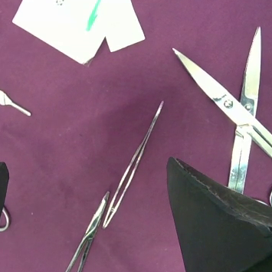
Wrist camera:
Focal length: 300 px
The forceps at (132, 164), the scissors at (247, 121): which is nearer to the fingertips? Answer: the forceps
